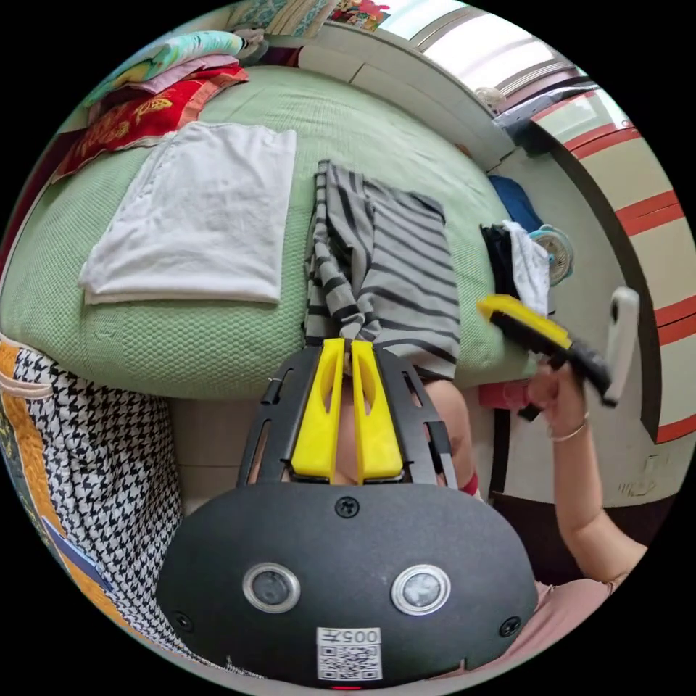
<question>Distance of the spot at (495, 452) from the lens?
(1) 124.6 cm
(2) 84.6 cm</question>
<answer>1</answer>
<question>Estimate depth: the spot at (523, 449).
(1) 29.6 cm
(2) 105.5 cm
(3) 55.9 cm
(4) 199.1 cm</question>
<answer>2</answer>
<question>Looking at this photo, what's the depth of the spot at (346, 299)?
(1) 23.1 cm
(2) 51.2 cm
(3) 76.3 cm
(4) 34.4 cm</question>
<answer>1</answer>
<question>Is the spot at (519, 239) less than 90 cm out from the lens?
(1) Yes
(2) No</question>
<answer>1</answer>
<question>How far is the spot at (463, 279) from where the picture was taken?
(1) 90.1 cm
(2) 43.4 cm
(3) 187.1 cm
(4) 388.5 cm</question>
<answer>2</answer>
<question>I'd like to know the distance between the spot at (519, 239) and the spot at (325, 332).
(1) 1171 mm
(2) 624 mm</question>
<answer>2</answer>
